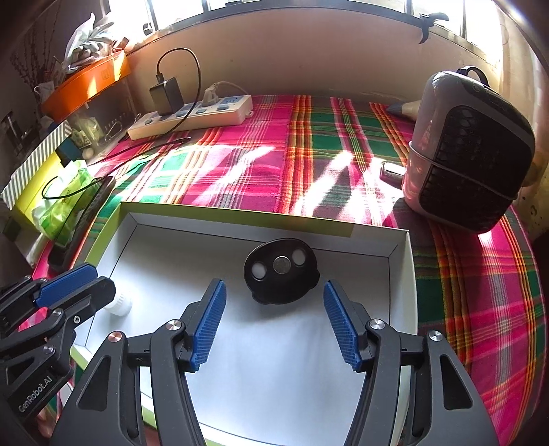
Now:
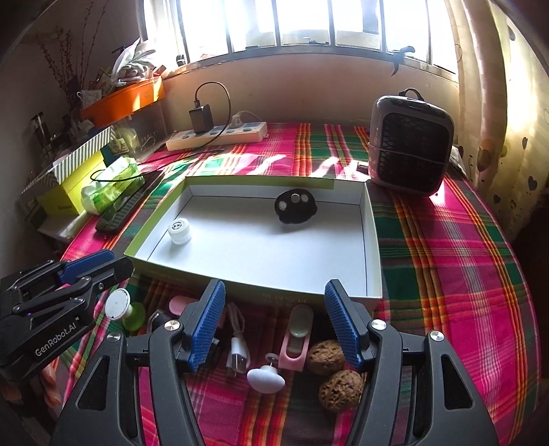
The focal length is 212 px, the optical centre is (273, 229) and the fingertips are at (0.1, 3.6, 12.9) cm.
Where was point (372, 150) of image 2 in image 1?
[414, 156]
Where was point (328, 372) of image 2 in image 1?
out of view
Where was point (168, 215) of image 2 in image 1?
[107, 258]
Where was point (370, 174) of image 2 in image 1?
[404, 191]
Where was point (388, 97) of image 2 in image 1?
[451, 74]
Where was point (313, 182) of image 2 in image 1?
[315, 224]
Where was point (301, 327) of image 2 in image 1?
out of view
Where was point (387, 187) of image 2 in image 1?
[429, 218]
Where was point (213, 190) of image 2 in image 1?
[162, 221]
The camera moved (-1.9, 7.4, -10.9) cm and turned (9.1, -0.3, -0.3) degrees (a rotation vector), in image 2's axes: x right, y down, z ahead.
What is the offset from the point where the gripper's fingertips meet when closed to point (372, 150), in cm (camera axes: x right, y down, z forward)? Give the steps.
Same point in image 1: (414, 156)
Lens distortion: too large to triangulate
Depth by eye: about 24.6 cm
Right of the camera: about 13.3 cm
Down from the camera: about -10.7 cm
Offset = (right, down, depth) - fingertips = (13.3, -10.7, 24.6) - (0.1, 3.6, 12.9) = (13.2, -14.3, 11.7) cm
Between the fingers? no
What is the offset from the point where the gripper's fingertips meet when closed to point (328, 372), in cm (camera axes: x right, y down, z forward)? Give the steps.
Same point in image 1: out of view, so can't triangulate
Depth by eye: about 11.2 cm
Right of the camera: about 3.6 cm
Down from the camera: about 9.3 cm
Offset = (right, down, depth) - fingertips = (3.6, 9.3, 11.2) - (0.1, 3.6, 12.9) = (3.5, 5.7, -1.7) cm
Between the fingers? no
